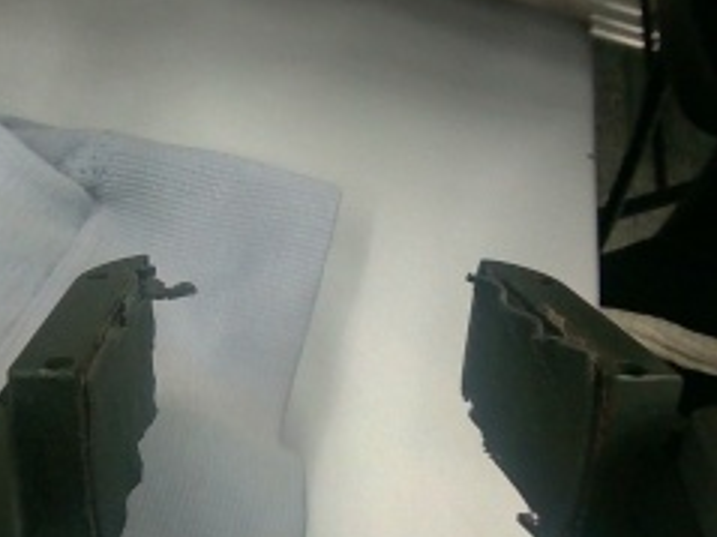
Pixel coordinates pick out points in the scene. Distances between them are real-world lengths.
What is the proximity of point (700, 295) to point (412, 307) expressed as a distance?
0.12m

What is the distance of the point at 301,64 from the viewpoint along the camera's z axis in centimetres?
20.8

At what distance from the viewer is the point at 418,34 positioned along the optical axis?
0.23 meters

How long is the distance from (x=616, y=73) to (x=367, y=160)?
40.58 inches

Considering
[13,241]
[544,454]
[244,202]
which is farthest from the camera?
[244,202]

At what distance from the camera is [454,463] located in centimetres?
16.7

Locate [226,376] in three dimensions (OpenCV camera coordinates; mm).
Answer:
(-33, 27, 157)

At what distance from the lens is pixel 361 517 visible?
156 millimetres

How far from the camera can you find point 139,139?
0.17 m

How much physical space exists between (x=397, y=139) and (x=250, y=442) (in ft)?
0.34

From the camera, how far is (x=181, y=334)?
0.15m

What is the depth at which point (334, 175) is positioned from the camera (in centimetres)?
19.4

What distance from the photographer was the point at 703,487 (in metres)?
0.07

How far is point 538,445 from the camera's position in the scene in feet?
0.29

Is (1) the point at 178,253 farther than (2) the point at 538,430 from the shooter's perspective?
Yes

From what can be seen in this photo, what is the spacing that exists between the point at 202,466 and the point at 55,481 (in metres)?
0.08

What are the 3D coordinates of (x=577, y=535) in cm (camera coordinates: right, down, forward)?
(2.5, 3.2, 8.1)

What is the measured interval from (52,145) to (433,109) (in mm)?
116

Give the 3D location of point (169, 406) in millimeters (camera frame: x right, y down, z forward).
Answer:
(-44, 32, 147)

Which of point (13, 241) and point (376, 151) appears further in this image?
point (376, 151)

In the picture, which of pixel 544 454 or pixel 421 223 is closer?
pixel 544 454

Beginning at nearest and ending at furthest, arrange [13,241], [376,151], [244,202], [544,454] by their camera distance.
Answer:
[544,454] → [13,241] → [244,202] → [376,151]

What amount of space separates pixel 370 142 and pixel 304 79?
29mm
